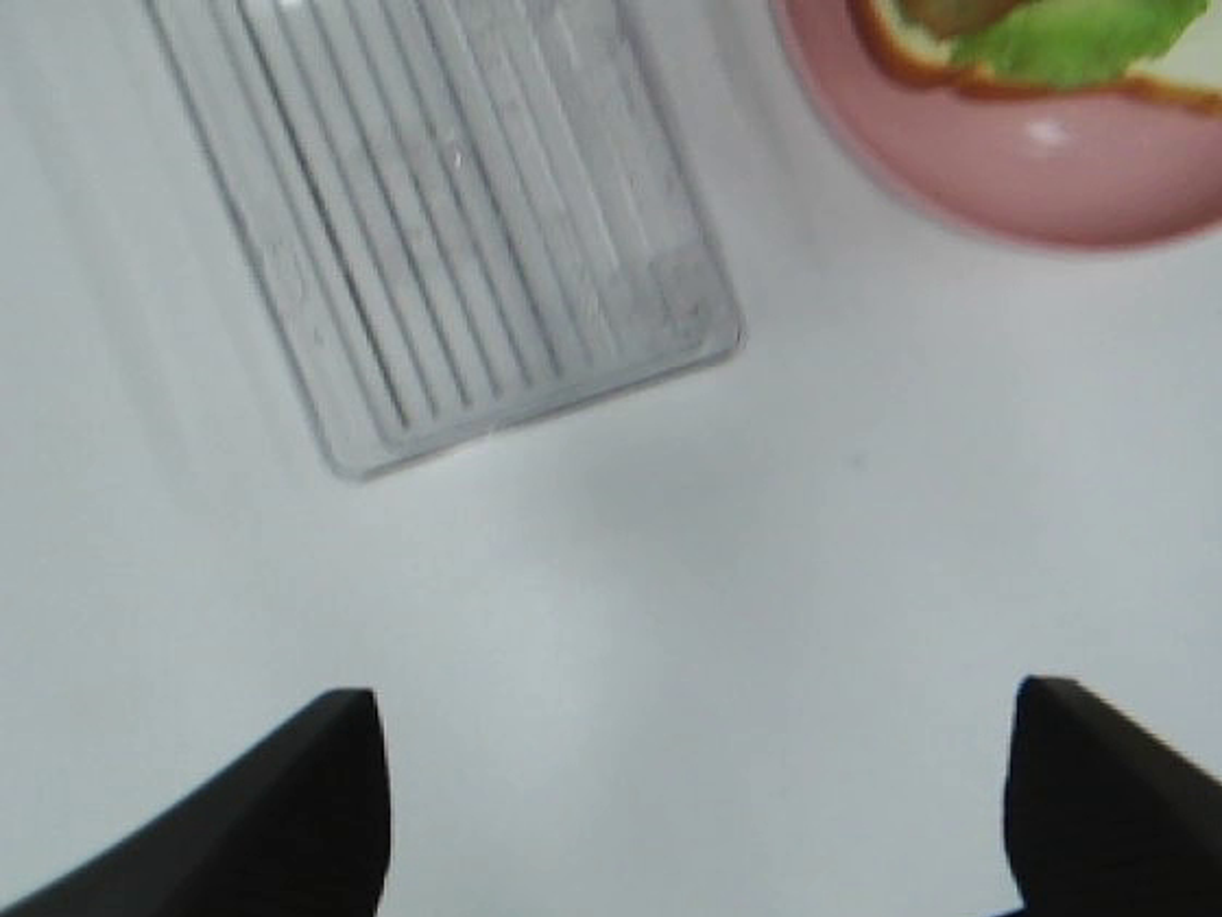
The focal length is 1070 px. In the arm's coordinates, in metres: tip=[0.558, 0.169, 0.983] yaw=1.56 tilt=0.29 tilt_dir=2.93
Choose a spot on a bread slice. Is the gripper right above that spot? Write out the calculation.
Bread slice: at (1205, 75)
Spot straight below the gripper: (635, 511)
Offset right in the image ≈ 0.183 m
Offset up in the image ≈ 0.148 m
Image right, in the arm's axes = (cos(yaw), sin(yaw)) = (cos(1.56), sin(1.56)) = (0.011, 1.000)
Image up, in the arm's axes = (-sin(yaw), cos(yaw)) = (-1.000, 0.011)
Move = offset right · image right + offset up · image up = 0.183 · (0.011, 1.000) + 0.148 · (-1.000, 0.011) = (-0.146, 0.185) m
Target = tip + move = (0.558, 0.169) + (-0.146, 0.185) = (0.412, 0.354) m
Distance to move = √((-0.146)² + 0.185²) = 0.236 m
Lined up (within 0.02 m)? 0.236 ≥ 0.02, so no
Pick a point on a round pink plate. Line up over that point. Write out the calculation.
Round pink plate: at (1079, 173)
Spot straight below the gripper: (635, 511)
Offset right in the image ≈ 0.151 m
Offset up in the image ≈ 0.119 m
Image right, in the arm's axes = (cos(yaw), sin(yaw)) = (cos(1.56), sin(1.56)) = (0.011, 1.000)
Image up, in the arm's axes = (-sin(yaw), cos(yaw)) = (-1.000, 0.011)
Move = offset right · image right + offset up · image up = 0.151 · (0.011, 1.000) + 0.119 · (-1.000, 0.011) = (-0.117, 0.152) m
Target = tip + move = (0.558, 0.169) + (-0.117, 0.152) = (0.441, 0.321) m
Distance to move = √((-0.117)² + 0.152²) = 0.192 m
Already lined up (within 0.02 m)? 0.192 ≥ 0.02, so no
